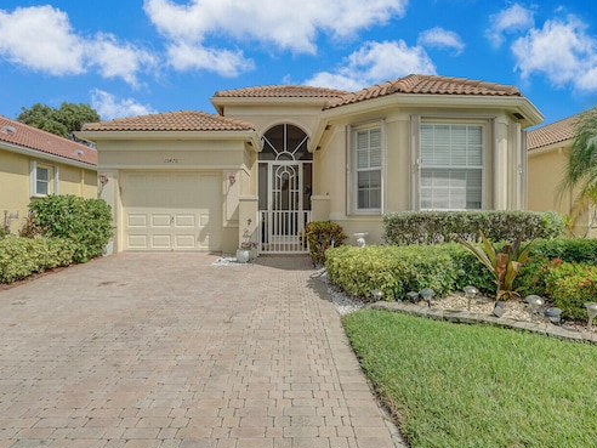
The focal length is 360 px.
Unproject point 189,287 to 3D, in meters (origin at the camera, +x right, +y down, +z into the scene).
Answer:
(-2.28, 1.32, 7.64)

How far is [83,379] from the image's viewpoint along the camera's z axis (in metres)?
3.73

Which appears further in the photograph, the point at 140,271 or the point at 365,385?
the point at 140,271

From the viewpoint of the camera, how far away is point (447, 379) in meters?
3.38

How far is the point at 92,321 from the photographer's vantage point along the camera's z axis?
5560 millimetres

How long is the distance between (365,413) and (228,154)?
10.1 m

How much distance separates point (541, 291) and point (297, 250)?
24.2 ft

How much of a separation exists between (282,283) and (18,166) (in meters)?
12.2

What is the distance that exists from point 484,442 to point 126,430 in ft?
8.76

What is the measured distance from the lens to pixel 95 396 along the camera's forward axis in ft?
11.1

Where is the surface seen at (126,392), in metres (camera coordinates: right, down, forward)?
(-1.62, 1.59, 3.45)

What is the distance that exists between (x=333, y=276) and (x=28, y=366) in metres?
5.01

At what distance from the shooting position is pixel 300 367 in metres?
3.98

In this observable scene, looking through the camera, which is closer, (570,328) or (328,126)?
(570,328)

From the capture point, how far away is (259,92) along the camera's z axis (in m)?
15.8

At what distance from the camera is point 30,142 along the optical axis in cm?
1477

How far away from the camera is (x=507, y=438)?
257 centimetres

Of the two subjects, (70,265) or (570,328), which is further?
(70,265)

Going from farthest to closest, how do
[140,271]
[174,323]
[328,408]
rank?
[140,271] > [174,323] > [328,408]

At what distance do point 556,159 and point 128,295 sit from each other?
15.4 metres

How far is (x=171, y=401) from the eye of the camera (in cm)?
329

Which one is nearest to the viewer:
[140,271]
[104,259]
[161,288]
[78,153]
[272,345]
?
[272,345]

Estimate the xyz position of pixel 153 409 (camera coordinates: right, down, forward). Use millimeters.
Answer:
(-1253, 1603, 3162)
